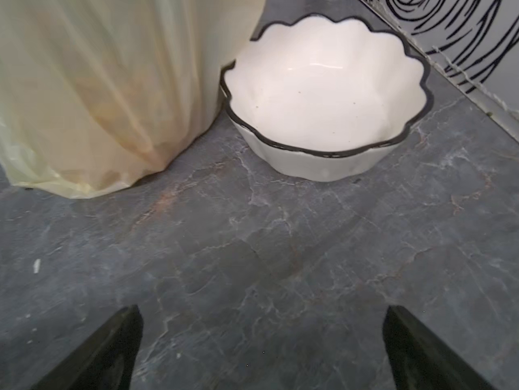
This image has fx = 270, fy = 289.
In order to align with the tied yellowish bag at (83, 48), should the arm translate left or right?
From what I can see, left.
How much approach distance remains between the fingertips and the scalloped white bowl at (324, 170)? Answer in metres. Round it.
Approximately 0.09 metres.
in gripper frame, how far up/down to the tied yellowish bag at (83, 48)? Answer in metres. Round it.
You'd move 0.08 metres up.
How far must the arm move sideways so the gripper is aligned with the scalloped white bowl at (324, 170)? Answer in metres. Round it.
I'd say 0.04 metres to the right.
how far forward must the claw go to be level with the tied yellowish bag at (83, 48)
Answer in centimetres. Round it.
Approx. 6 centimetres.
